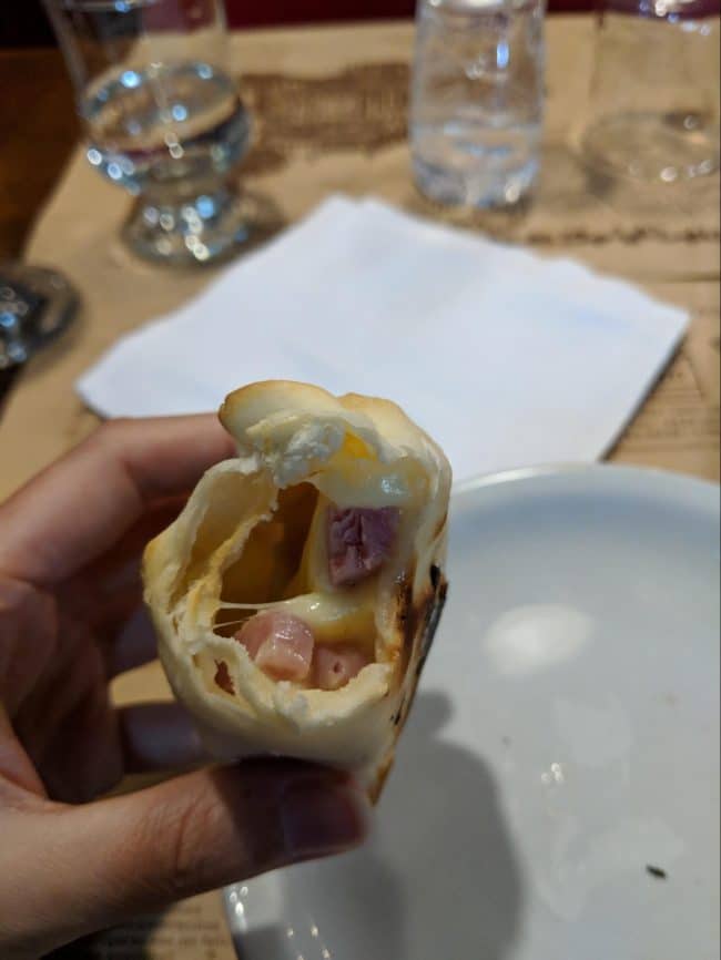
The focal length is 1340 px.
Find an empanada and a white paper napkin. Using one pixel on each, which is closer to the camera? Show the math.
Empanada: pixel (306, 578), depth ~ 27.7 cm
White paper napkin: pixel (409, 339), depth ~ 46.3 cm
Comparison: 27.7 < 46.3
Closer to the camera: empanada
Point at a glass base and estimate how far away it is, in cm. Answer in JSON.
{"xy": [191, 227], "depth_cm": 53.5}
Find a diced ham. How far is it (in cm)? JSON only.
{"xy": [359, 541], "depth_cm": 27.2}
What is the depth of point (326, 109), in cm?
59.5
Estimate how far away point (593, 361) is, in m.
0.44
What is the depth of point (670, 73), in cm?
52.8
